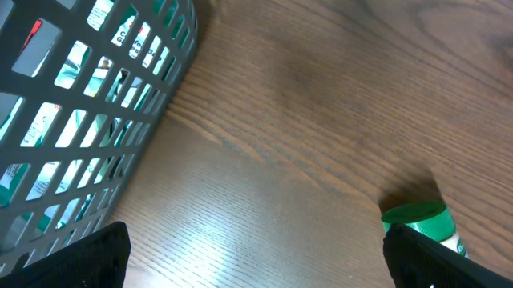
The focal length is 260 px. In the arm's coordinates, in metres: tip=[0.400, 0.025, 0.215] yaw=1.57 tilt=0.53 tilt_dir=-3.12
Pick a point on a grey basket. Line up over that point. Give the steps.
Grey basket: at (59, 12)
Going straight down, the gripper lands at: (259, 185)
Gap right in the image ≈ -0.095 m
Gap up in the image ≈ 0.099 m
Image right, in the arm's axes = (cos(yaw), sin(yaw)) = (cos(1.57), sin(1.57)) = (0.001, 1.000)
Image up, in the arm's axes = (-sin(yaw), cos(yaw)) = (-1.000, 0.001)
Move = gap right × image right + gap up × image up = -0.095 × (0.001, 1.000) + 0.099 × (-1.000, 0.001) = (-0.099, -0.095) m
Goal = tip + move = (0.400, 0.025) + (-0.099, -0.095) = (0.301, -0.070) m
Length of the move = √((-0.099)² + (-0.095)²) = 0.137 m
Already lined up (within 0.02 m)? 0.137 ≥ 0.02, so no
